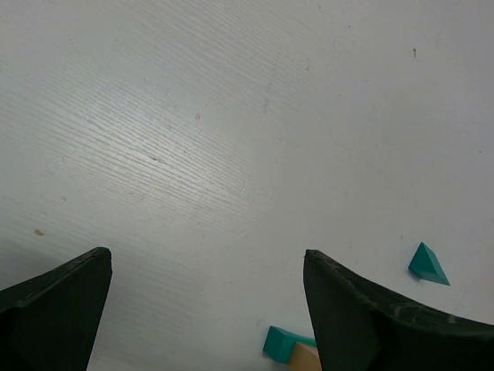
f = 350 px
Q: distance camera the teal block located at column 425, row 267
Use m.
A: Estimated at 0.371 metres.
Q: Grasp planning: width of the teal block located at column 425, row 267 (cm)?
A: Just about 2.6 centimetres.
